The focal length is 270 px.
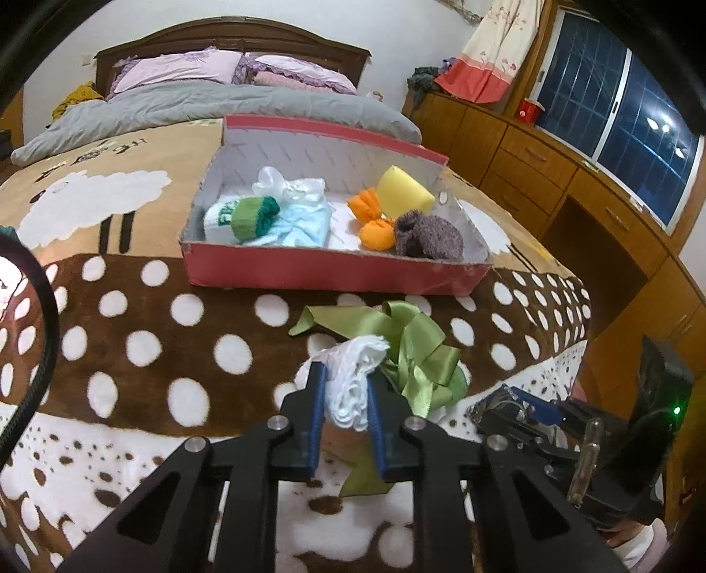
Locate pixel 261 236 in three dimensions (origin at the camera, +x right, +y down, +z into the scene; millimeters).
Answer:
(-64, -52, 206)

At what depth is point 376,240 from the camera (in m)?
0.26

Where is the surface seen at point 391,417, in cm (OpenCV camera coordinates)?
(1.7, 3.8, 8.2)

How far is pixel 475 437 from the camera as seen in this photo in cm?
17.0

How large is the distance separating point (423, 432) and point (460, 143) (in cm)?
191.4

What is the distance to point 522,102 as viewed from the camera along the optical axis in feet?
4.01

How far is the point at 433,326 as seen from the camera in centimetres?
17.1

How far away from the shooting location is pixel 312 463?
65mm

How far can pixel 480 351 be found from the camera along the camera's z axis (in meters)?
0.22

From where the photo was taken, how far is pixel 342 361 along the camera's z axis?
10.6 centimetres

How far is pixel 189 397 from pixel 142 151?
0.55m

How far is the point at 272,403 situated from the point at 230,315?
7.4 cm

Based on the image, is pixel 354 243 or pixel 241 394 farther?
pixel 354 243

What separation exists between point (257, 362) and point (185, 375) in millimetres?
50

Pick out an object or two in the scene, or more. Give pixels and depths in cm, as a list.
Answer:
- folded white cloth [353, 384]: 10.3 cm
- green-cuffed rolled sock [247, 216]: 19.7 cm
- yellow foam sponge [404, 191]: 28.1 cm

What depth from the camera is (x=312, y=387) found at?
0.322 feet

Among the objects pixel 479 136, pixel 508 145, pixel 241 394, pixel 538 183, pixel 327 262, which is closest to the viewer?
pixel 241 394

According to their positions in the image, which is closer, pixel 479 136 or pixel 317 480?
pixel 317 480
